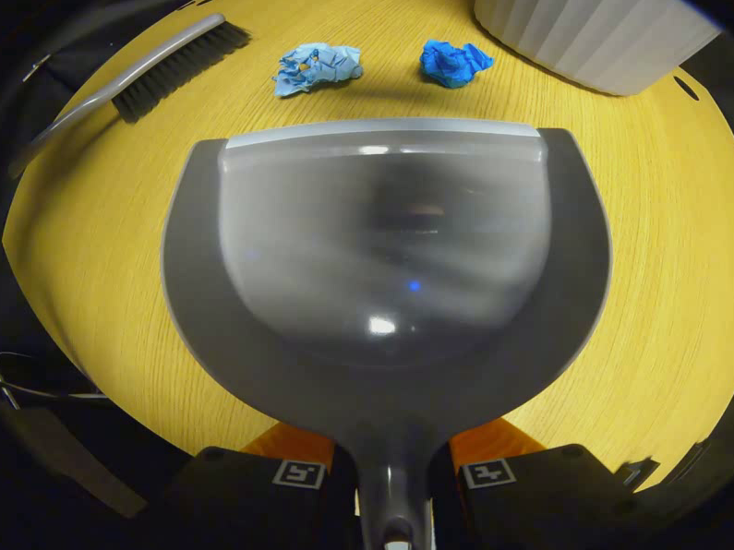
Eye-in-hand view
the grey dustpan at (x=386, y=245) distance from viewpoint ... 14.0 centimeters
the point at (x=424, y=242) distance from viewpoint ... 13.8 centimeters
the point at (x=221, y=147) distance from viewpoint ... 14.5 centimeters
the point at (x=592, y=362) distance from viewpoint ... 12.7 centimeters
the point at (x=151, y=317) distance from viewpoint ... 15.3 centimeters
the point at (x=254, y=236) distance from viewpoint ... 14.7 centimeters
